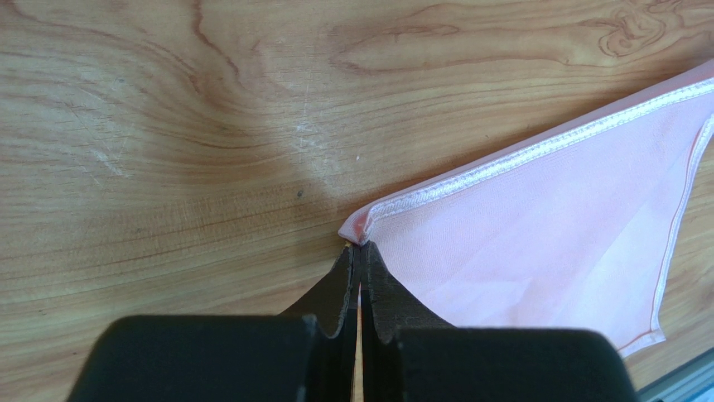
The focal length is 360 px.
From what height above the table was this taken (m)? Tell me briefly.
It's 0.121m up.

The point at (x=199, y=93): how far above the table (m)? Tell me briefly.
It's 0.000m up.

